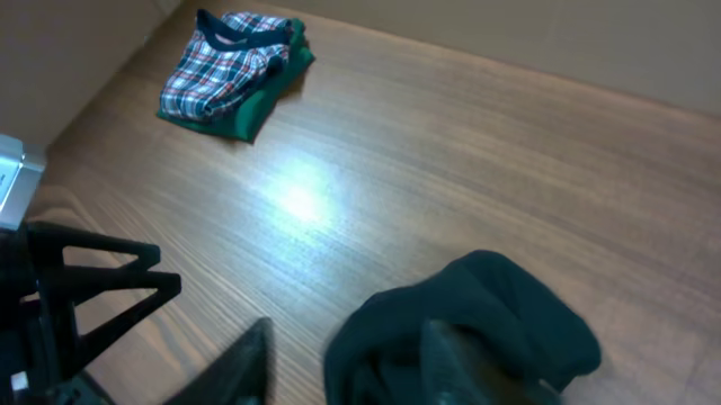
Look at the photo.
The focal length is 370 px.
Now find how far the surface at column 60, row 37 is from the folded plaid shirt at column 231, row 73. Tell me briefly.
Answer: Best guess: 14.9 inches.
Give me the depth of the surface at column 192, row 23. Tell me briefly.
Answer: Roughly 32.6 inches.
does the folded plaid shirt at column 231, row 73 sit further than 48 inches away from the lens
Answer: No.
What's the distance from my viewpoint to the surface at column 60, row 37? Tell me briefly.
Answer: I'd estimate 27.8 inches.
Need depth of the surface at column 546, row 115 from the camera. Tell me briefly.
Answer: 21.0 inches or so.
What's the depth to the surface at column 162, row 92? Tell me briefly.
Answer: The camera is 26.4 inches from the surface at column 162, row 92.
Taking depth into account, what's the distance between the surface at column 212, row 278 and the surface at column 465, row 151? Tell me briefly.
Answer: Straight line: 16.6 inches.
